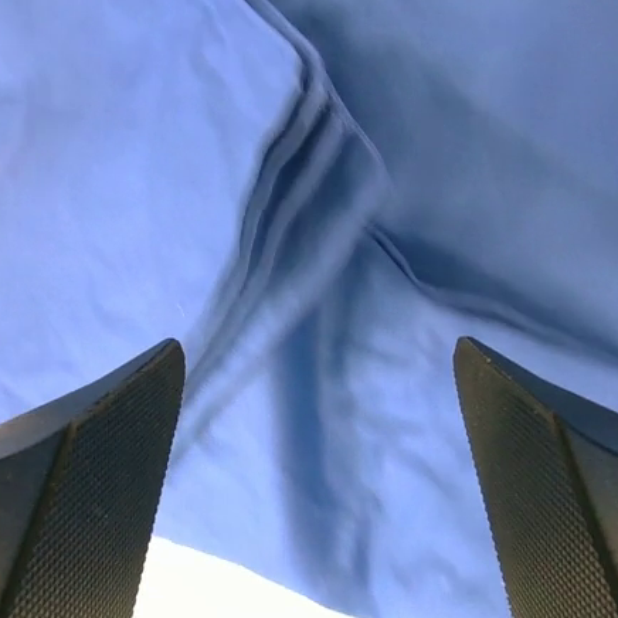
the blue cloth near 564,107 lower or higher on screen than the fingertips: Higher
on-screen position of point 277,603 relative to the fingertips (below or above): Below
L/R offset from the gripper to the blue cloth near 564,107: Right by 8.1 cm
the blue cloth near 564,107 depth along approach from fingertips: 8.0 cm
